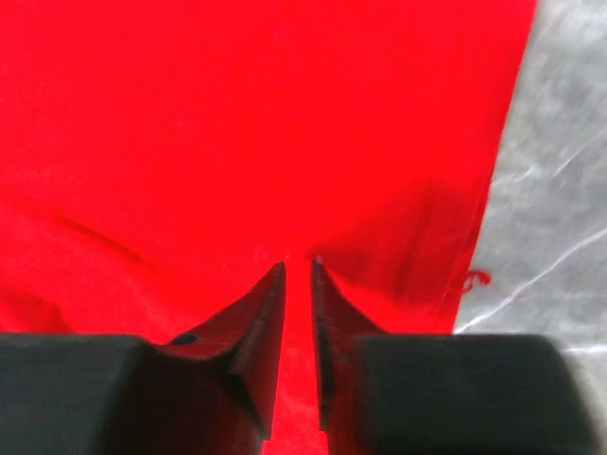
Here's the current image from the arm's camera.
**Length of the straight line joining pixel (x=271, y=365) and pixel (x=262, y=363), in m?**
0.018 metres

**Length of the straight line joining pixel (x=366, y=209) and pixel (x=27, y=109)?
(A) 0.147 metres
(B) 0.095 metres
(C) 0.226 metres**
A

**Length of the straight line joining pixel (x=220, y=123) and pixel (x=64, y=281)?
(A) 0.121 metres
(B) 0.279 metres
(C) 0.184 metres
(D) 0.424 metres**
A

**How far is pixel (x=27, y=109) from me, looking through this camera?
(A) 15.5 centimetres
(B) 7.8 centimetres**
A

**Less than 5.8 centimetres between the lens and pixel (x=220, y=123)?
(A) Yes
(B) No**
B

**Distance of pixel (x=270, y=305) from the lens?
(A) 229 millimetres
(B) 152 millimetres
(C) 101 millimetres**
C

